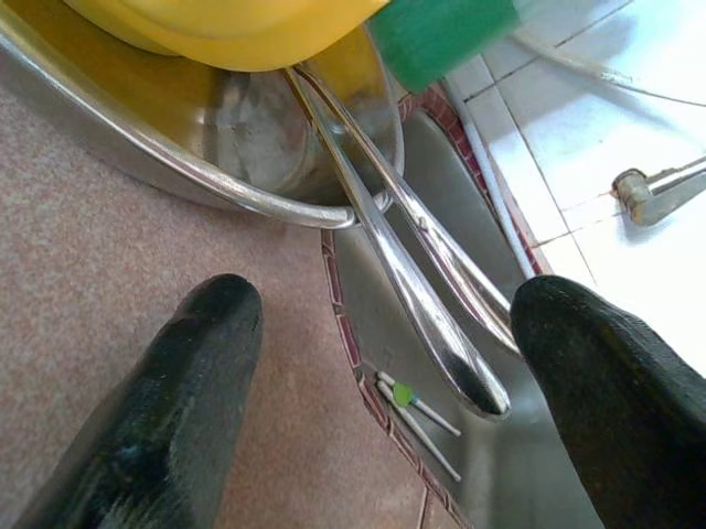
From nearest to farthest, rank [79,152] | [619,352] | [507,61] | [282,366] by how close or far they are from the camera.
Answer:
[619,352], [79,152], [282,366], [507,61]

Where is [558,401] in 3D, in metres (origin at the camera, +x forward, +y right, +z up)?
(0.083, 0.039, -0.026)

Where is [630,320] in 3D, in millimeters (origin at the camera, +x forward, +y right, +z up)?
(74, 47, -9)

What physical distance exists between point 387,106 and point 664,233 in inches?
17.44

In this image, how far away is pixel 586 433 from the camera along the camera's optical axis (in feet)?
0.245

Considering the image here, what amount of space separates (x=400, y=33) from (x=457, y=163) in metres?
0.157

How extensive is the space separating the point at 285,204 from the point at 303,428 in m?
0.059

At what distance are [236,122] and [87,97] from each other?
0.205 feet

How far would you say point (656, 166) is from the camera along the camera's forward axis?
440 mm

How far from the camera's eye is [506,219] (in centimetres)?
42.0

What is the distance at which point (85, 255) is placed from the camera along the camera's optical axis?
0.087m

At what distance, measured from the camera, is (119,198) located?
3.75 inches

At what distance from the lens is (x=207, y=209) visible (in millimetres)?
114

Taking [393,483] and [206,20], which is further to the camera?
[393,483]

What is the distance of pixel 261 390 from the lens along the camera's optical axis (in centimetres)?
11.0

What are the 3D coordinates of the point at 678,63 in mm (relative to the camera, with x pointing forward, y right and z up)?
(394, 292, 183)

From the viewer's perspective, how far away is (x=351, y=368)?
142 millimetres

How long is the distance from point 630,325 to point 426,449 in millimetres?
431

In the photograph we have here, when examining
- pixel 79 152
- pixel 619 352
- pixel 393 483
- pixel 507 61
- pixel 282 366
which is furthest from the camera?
pixel 507 61

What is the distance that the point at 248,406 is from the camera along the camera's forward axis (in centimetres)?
10.5

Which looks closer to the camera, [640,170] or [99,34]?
[99,34]

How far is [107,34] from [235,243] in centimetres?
5.6

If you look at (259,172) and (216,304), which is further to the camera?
(259,172)
